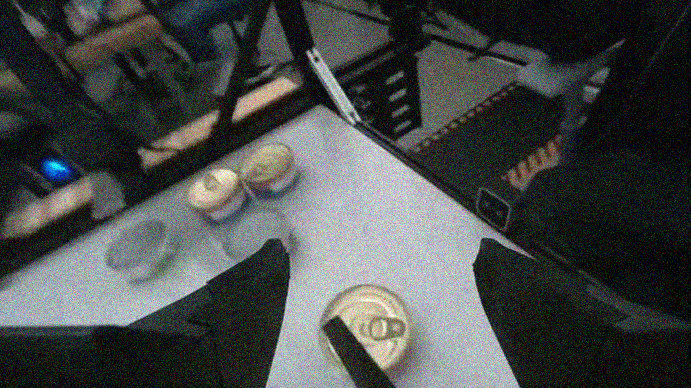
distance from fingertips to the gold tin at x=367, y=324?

9.9 in

